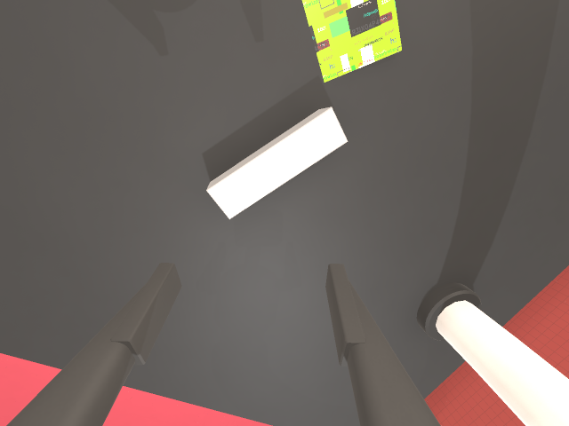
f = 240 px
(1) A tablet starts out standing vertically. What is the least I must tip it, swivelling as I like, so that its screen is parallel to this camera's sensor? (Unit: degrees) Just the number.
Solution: 67
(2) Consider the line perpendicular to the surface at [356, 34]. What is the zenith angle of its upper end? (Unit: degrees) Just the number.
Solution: 8
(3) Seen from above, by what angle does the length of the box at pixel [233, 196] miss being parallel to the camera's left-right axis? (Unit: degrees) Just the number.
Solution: 32
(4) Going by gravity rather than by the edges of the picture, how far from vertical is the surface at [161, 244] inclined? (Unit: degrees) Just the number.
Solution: 90
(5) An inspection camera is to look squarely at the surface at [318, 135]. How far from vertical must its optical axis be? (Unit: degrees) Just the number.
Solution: 0
